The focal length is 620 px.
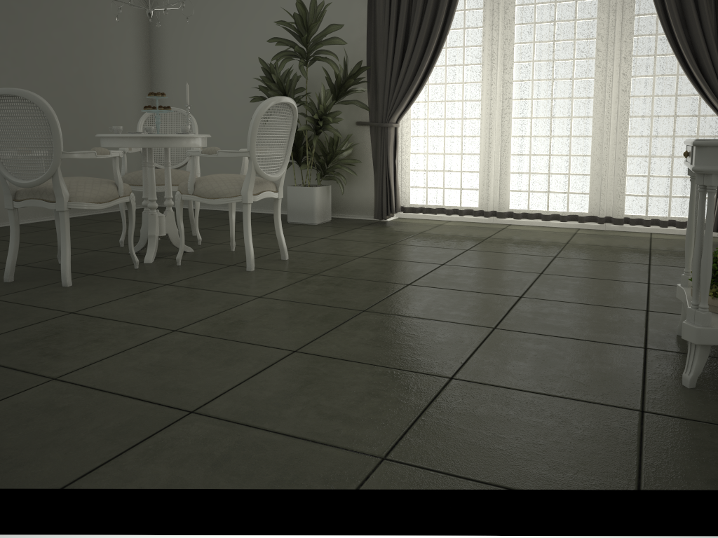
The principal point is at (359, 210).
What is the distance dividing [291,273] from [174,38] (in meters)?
4.39

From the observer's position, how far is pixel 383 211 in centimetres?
574

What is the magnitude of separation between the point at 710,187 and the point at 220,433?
1637 mm

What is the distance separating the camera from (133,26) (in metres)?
6.96

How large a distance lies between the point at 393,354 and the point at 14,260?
238 centimetres

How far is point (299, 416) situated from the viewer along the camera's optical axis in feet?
5.90

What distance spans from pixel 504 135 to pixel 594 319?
9.57ft

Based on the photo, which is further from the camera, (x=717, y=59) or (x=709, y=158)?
(x=717, y=59)

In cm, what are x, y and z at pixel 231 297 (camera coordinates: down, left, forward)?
(44, 65, 315)

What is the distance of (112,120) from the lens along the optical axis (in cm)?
675

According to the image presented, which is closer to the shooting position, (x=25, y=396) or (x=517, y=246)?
(x=25, y=396)

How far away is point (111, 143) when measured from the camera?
389 cm

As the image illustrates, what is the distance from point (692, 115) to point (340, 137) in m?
2.91

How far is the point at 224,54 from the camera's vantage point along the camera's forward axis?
6751 millimetres

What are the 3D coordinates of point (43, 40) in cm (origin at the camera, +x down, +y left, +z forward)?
(-163, 303, 596)

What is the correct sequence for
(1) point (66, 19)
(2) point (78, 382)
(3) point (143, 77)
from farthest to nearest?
(3) point (143, 77) > (1) point (66, 19) > (2) point (78, 382)

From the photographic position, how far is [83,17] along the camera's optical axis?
6344 mm

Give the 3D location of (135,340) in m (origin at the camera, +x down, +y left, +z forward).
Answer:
(0.52, 0.89, 2.47)

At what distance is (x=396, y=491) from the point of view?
159cm

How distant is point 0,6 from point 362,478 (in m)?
5.75

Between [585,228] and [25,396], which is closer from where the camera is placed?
[25,396]

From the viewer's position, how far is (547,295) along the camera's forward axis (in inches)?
126

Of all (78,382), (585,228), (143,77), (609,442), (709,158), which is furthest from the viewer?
(143,77)
